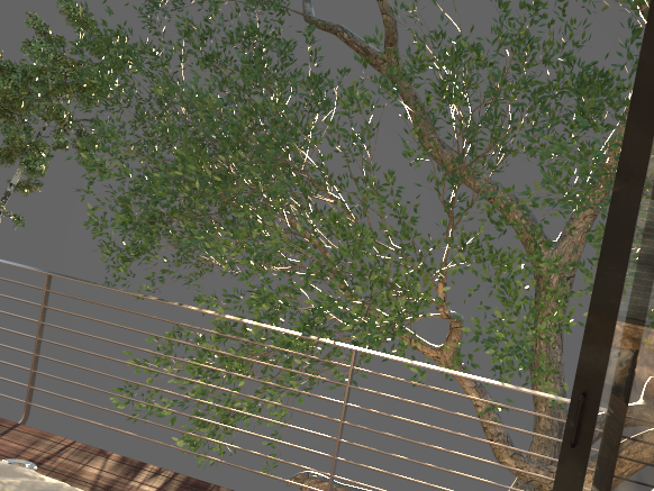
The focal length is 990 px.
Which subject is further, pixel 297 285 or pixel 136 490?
pixel 297 285

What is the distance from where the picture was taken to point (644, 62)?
2932 millimetres

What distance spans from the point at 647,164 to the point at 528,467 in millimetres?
8228

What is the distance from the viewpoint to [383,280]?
7.01 m

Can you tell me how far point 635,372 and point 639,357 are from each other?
5cm

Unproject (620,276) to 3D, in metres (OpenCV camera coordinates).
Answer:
(0.88, 0.09, 2.96)

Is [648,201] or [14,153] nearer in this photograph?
[648,201]

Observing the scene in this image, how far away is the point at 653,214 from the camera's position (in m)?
2.93

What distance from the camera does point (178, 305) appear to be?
4.71m

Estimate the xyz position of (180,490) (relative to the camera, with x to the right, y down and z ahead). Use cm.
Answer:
(-65, 109, 443)

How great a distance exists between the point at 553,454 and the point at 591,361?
9348mm

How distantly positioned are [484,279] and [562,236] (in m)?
5.04

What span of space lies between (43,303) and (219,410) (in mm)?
3667

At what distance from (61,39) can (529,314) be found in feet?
61.4

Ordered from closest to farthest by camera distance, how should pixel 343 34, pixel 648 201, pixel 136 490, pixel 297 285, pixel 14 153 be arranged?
pixel 648 201 → pixel 136 490 → pixel 297 285 → pixel 343 34 → pixel 14 153

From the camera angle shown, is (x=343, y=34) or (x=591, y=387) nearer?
(x=591, y=387)

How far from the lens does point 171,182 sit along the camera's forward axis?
9893 millimetres

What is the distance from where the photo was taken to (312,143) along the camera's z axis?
27.2 ft

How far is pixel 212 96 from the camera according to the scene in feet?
24.9

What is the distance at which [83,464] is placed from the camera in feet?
14.9

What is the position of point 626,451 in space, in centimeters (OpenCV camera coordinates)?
(90, 62, 296)

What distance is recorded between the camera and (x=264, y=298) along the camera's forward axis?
7.48m

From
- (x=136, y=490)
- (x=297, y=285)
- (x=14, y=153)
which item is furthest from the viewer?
(x=14, y=153)
